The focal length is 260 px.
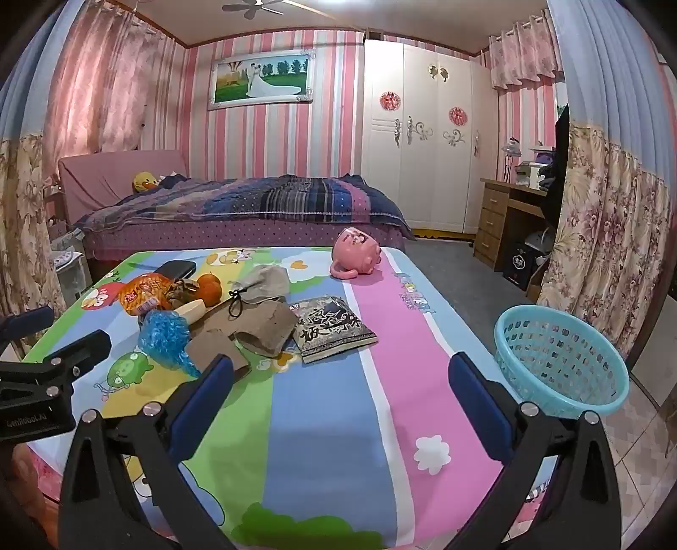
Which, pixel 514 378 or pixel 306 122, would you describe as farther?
pixel 306 122

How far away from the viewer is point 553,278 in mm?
631

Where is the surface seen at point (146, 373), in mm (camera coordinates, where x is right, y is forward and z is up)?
(-220, 223, -109)

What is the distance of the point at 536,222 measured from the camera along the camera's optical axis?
159.9cm

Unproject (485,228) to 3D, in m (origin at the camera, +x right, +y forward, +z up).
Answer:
(1.286, 2.008, 0.433)

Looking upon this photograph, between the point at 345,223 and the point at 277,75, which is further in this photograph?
the point at 277,75

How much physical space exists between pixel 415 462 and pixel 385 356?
136mm

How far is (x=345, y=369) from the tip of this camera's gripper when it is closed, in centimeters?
15.1

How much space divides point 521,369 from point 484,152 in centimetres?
292.5

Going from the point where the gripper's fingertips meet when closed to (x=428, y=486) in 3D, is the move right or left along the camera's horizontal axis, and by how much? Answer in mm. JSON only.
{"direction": "right", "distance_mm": 67}

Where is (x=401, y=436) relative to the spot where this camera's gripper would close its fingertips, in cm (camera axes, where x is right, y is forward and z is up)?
(5.2, 6.0, -10.0)

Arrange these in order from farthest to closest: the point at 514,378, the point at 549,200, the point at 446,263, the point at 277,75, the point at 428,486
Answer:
the point at 277,75 > the point at 446,263 > the point at 549,200 > the point at 514,378 > the point at 428,486

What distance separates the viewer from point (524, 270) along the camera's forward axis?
1.57m

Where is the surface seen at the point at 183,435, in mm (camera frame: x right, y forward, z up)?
(-49, 60, -50)

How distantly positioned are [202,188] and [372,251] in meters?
2.18

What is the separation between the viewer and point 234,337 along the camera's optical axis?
29.0 centimetres

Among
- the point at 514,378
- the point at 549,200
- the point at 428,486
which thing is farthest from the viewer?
the point at 549,200

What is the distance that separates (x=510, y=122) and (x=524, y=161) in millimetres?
583

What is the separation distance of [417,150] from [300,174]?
139.9cm

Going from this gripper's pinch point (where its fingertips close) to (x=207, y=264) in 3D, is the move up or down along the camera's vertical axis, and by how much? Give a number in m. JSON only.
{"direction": "up", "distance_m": 0.064}

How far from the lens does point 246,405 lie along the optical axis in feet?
0.70

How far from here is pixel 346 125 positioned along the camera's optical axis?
106.99 inches

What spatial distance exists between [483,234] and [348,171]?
1.73m

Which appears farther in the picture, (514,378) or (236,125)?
(236,125)

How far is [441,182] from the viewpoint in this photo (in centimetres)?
245.1

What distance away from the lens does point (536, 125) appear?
5.345 feet

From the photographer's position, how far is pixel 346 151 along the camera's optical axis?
2853 millimetres
